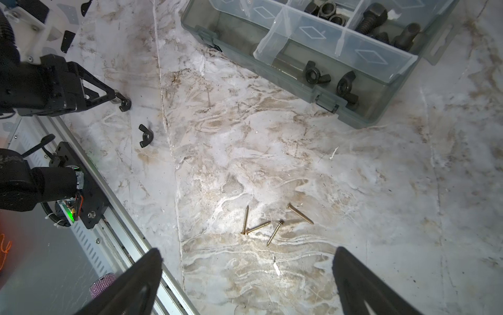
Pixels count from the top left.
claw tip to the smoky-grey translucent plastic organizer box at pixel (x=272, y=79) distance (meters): 0.211
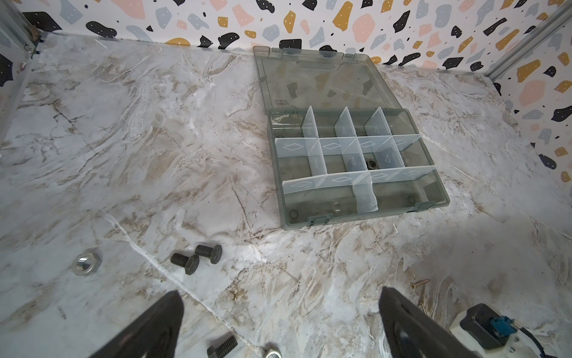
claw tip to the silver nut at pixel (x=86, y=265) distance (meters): 0.307
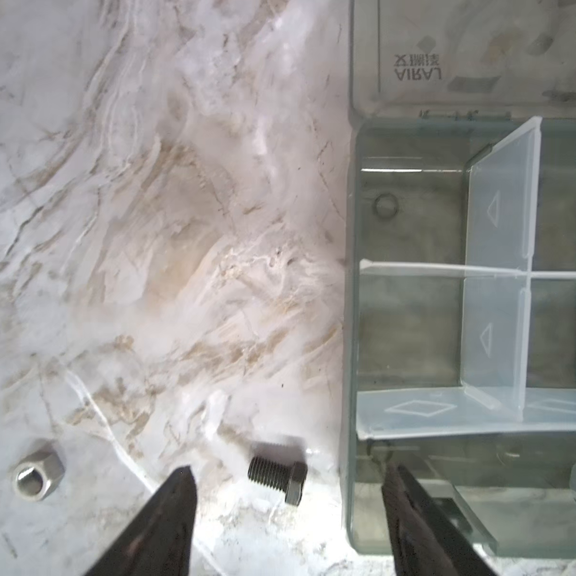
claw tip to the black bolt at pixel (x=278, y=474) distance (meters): 0.109
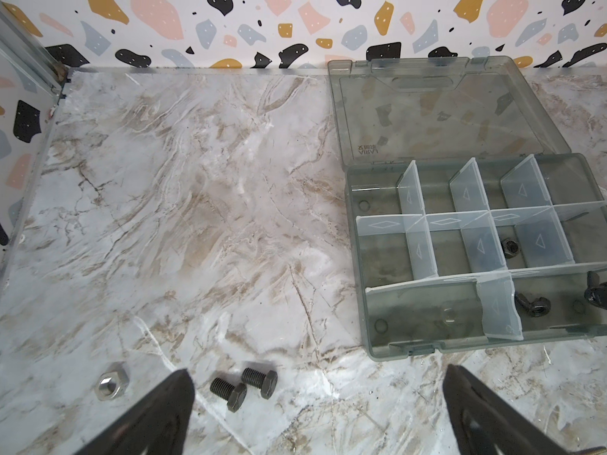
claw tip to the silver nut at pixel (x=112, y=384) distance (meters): 0.289
